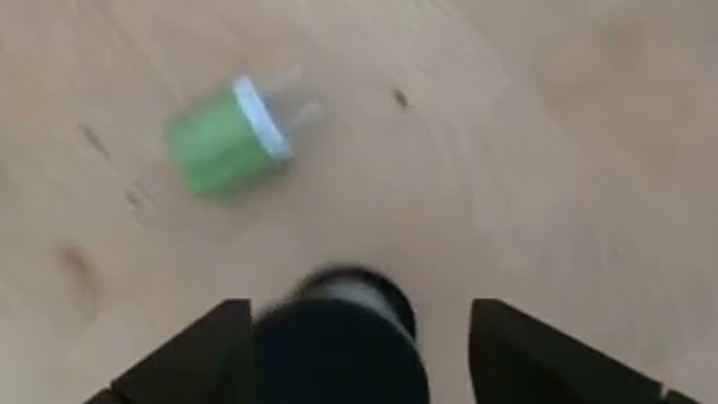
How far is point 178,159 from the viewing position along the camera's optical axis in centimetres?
22.9

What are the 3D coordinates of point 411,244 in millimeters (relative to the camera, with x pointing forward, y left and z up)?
(248, -17, -15)

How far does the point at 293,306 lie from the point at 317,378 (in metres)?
0.01

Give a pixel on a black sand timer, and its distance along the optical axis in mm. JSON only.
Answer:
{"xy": [339, 400], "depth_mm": 131}

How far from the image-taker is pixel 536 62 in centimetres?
24.5

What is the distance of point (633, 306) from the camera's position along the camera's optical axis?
245mm

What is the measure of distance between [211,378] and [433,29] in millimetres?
192

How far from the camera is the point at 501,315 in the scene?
0.10 m

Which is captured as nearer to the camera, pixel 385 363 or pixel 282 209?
pixel 385 363

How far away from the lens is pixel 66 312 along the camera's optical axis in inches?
9.98

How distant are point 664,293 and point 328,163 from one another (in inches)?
4.69

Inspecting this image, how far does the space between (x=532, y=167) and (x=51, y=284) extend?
0.18 meters

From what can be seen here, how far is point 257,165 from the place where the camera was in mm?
228

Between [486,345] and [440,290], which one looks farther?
[440,290]

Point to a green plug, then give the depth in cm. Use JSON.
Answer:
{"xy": [227, 143], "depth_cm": 22.3}

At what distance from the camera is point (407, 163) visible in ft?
0.81

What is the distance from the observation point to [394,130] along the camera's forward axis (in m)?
0.25

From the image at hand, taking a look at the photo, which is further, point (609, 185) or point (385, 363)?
point (609, 185)

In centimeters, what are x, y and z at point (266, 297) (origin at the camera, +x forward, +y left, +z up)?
(25.0, 3.3, -3.4)
